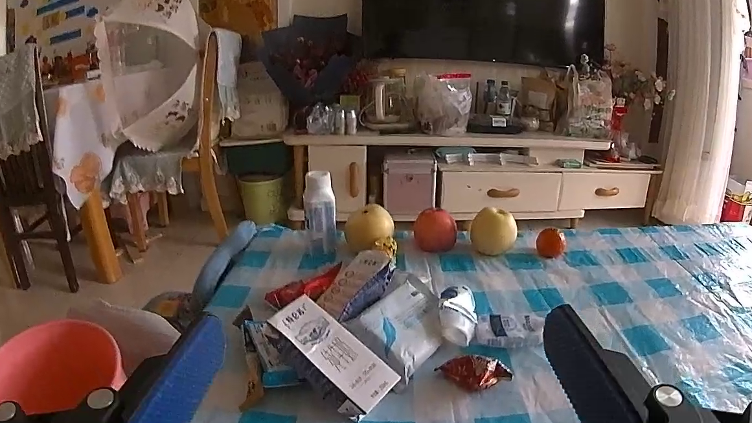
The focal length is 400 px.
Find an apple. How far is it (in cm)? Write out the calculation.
Pixel: (491, 232)
Opposite edges: (469, 231), (517, 231)
Size in the image = 517 − 469 = 48 px
True size ≈ 7.9 cm
Distance from the camera = focal length × true size ÷ size in the image = 400 × 7.9 ÷ 48 = 65.8 cm
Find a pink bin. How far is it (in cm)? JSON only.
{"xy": [63, 346], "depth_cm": 34.0}
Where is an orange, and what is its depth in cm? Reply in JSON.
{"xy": [549, 241], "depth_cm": 62.3}
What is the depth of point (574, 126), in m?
1.632
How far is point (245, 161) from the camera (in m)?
1.692
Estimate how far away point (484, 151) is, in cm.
170.8
